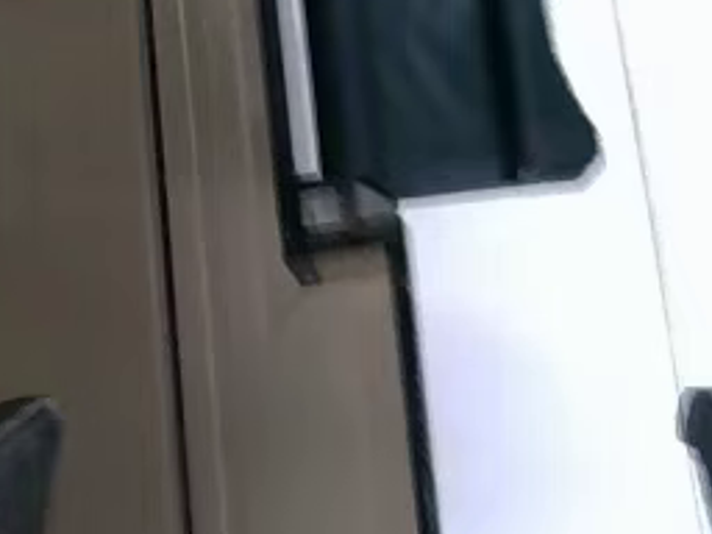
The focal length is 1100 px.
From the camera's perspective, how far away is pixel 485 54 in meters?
0.123

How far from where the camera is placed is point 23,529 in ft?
0.292

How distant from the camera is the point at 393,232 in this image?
0.121m

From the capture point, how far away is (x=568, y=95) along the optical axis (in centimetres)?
12.2
